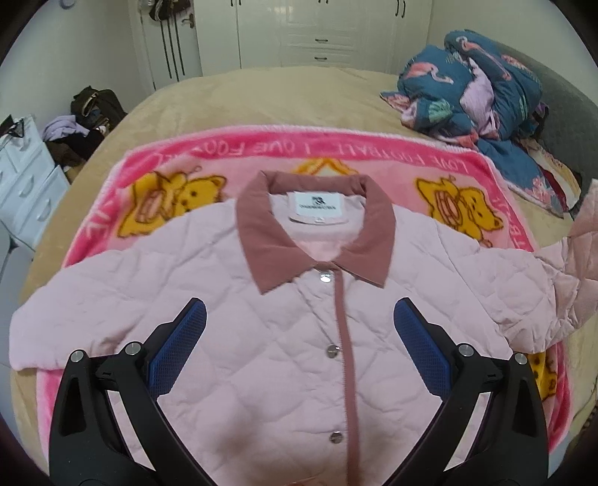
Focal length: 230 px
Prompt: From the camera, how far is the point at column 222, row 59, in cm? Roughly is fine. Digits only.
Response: 165

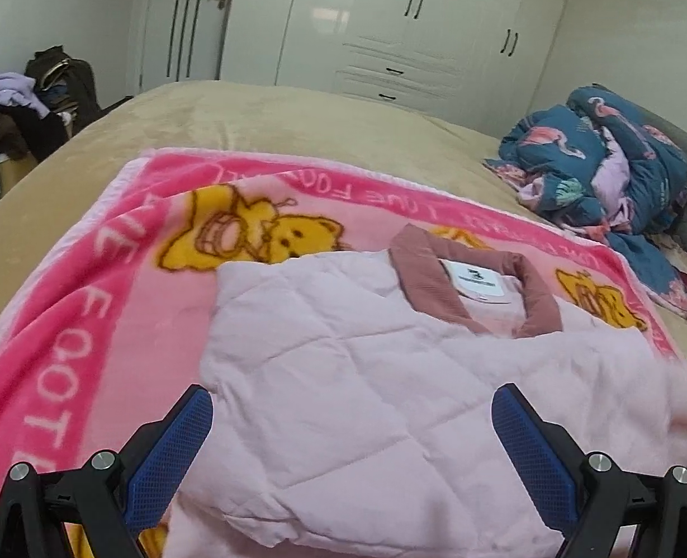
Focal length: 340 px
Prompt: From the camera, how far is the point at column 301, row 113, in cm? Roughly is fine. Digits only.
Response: 97

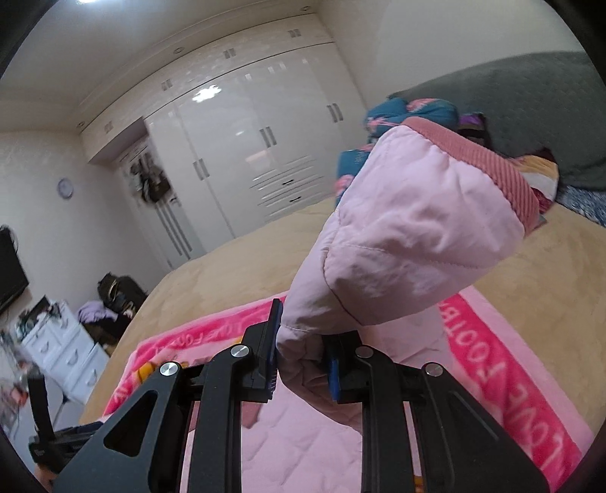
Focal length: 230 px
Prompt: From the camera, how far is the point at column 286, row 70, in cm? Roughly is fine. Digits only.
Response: 200

